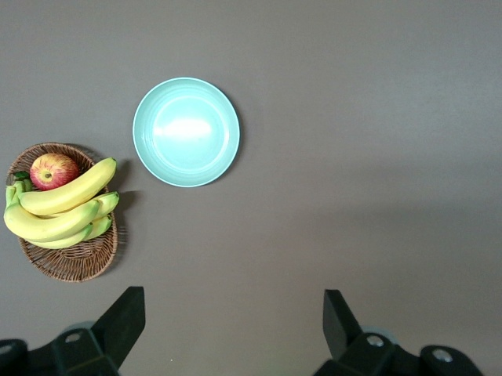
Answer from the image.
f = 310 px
### To back away from the brown wicker basket at pixel (79, 262), should the gripper move toward the right or left side of the image?
right

### Suppose the planner flips the frame vertically. Which side, right or left, holds the brown wicker basket at pixel (79, 262)?
left

